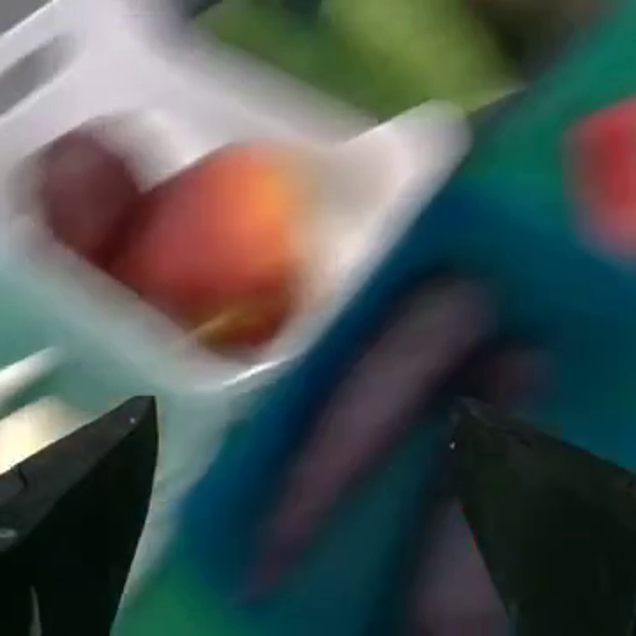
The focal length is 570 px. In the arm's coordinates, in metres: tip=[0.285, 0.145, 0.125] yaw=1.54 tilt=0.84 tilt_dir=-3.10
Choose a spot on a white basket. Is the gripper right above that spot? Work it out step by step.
White basket: at (112, 59)
Spot straight below the gripper: (310, 521)
Gap right in the image ~ -0.091 m
Gap up in the image ~ 0.217 m
Image right, in the arm's axes = (cos(yaw), sin(yaw)) = (cos(1.54), sin(1.54)) = (0.031, 1.000)
Image up, in the arm's axes = (-sin(yaw), cos(yaw)) = (-1.000, 0.031)
Move = gap right * image right + gap up * image up = -0.091 * (0.031, 1.000) + 0.217 * (-1.000, 0.031) = (-0.220, -0.084) m
Target = tip + move = (0.285, 0.145) + (-0.220, -0.084) = (0.065, 0.061) m
Distance to move = sqrt((-0.220)**2 + (-0.084)**2) = 0.235 m
Lined up (within 0.02 m)? 0.235 >= 0.02, so no
